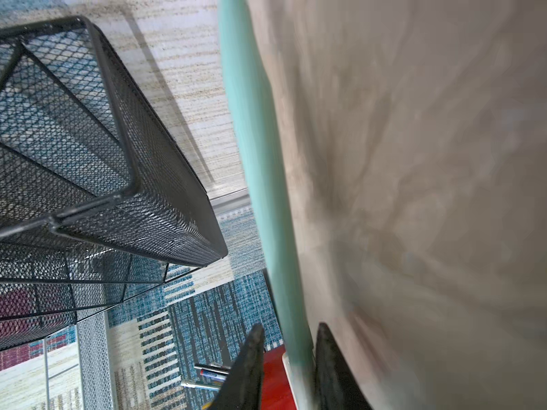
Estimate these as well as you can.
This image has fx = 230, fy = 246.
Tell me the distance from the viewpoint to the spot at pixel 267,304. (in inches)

20.1 in.

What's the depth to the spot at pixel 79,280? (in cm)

40.9 cm.

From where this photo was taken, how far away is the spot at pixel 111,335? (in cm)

47.7 cm.

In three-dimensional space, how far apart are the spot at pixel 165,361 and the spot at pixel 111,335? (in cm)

11.5 cm.

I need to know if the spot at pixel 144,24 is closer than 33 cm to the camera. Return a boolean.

True

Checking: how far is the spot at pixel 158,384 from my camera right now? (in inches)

18.5 in.

